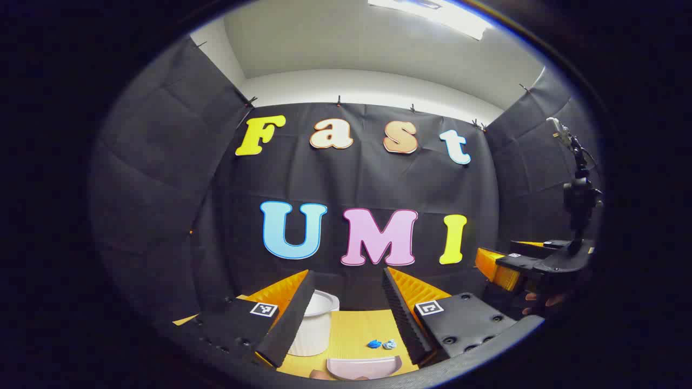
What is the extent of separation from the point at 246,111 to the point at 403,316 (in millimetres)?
1222

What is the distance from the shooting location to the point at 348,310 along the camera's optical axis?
59.2 centimetres

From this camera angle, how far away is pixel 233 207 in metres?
0.662

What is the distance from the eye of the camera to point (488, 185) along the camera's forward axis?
2.150 ft

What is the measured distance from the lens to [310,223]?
0.641 meters

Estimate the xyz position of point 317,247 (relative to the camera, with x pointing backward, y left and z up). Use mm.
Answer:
(-626, 108, -215)

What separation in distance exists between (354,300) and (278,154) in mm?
789

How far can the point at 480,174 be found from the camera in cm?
67.1

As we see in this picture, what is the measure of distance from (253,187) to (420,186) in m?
0.721

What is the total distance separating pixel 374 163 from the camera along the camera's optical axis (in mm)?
707

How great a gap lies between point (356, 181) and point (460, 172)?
51.5cm

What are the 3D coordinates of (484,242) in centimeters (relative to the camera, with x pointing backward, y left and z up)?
(-60.7, -66.6, -24.6)

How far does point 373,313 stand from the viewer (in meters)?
0.572

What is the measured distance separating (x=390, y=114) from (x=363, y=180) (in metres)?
0.462

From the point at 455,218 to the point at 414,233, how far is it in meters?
0.209

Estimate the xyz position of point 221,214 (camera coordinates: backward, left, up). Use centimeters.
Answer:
(-65.5, 57.7, -8.7)

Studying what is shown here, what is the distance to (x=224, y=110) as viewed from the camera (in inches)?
26.12

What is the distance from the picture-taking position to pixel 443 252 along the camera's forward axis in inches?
24.02
